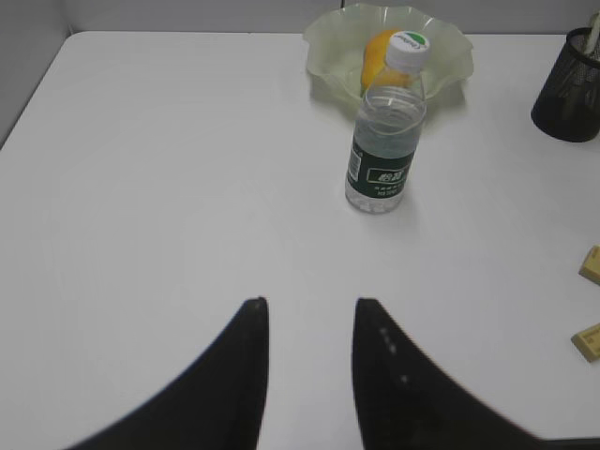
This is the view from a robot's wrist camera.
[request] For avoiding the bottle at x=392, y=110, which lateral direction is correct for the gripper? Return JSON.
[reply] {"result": "left"}
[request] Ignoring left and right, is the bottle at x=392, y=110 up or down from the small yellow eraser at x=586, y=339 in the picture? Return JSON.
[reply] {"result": "up"}
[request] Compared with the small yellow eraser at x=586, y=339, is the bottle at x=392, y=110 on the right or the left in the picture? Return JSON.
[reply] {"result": "left"}
